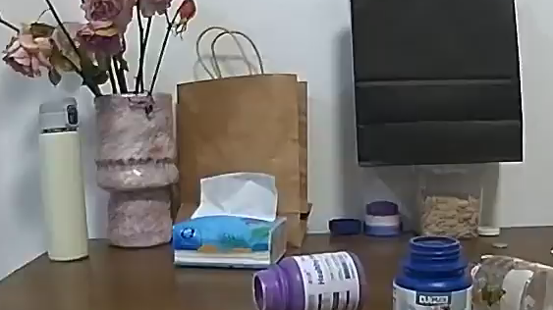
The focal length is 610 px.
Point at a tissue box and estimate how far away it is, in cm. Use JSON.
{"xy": [230, 232], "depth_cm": 77.4}
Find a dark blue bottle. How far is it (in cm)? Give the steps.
Pixel: (430, 304)
Opposite edges: (392, 303), (472, 305)
Size in the image = √((472 - 392)² + (305 - 303)²) = 80 px
True size ≈ 6.1 cm
Distance = focal length · true size / size in the image = 610 · 6.1 / 80 = 46.5 cm
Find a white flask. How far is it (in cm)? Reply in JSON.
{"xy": [64, 182], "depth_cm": 82.2}
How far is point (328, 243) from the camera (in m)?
0.926
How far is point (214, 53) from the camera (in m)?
0.970
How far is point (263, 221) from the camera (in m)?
0.794
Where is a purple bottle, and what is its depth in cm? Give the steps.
Pixel: (309, 286)
Opposite edges: (253, 294), (362, 284)
Size in the image = √((362 - 253)² + (294 - 284)²) = 109 px
True size ≈ 10.1 cm
Distance = focal length · true size / size in the image = 610 · 10.1 / 109 = 56.5 cm
